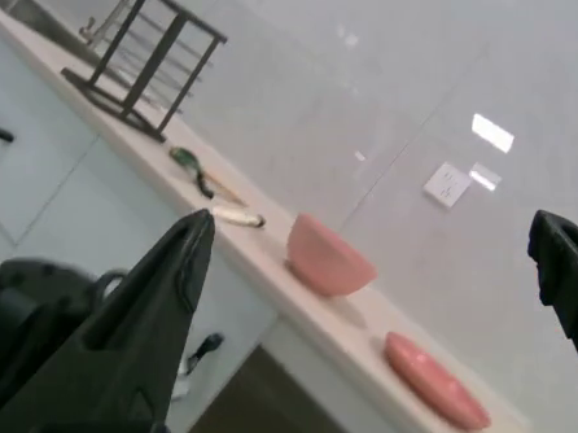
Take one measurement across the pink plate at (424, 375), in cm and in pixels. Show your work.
Real size ≈ 15.5 cm
Endpoints: (385, 340), (482, 428)
Apparent size = √((482 - 385)² + (428 - 340)²) = 131 px
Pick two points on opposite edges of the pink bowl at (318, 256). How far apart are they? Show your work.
Real size ≈ 12.4 cm
Endpoints: (290, 233), (358, 290)
Apparent size = √((358 - 290)² + (290 - 233)²) = 89 px
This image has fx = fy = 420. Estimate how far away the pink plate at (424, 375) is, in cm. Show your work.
Distance = focal length · real size / apparent size = 420 · 15.5 / 131 = 49.7 cm
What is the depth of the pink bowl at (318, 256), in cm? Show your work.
Distance = focal length · real size / apparent size = 420 · 12.4 / 89 = 58.5 cm
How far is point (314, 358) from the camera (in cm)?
45.6
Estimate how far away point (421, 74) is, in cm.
107.2
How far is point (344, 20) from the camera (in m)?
1.158
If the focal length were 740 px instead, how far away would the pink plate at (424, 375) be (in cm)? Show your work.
Distance = focal length · real size / apparent size = 740 · 15.5 / 131 = 87.6 cm
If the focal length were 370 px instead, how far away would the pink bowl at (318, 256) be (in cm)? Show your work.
Distance = focal length · real size / apparent size = 370 · 12.4 / 89 = 51.6 cm
